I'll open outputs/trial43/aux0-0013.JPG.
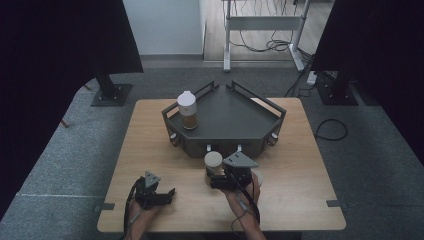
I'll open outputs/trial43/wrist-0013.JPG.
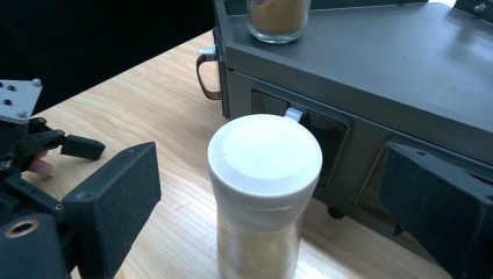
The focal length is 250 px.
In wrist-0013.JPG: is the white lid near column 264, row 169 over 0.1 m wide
no
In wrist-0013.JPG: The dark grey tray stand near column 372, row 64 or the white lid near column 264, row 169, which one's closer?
white lid
